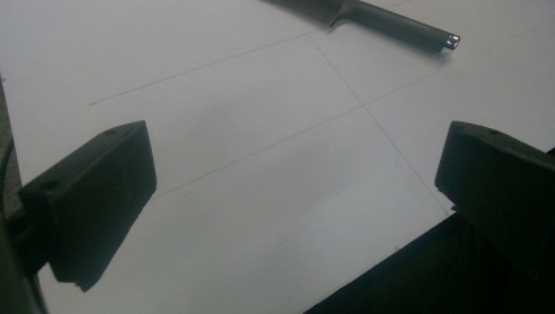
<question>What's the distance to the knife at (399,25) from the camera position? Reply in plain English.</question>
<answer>The estimated depth of the knife at (399,25) from the camera is 269mm.</answer>
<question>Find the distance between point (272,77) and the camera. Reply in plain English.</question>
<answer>In this image, the depth of point (272,77) is roughly 245mm.</answer>
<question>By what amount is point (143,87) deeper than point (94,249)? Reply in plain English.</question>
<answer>Behind point (94,249), at a greater camera distance, sits point (143,87), by 164mm.</answer>
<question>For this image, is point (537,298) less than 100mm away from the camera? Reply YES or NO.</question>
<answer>NO</answer>
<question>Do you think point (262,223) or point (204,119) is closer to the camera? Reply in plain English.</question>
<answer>Between point (262,223) and point (204,119), the one that comes first in depth is point (262,223).</answer>
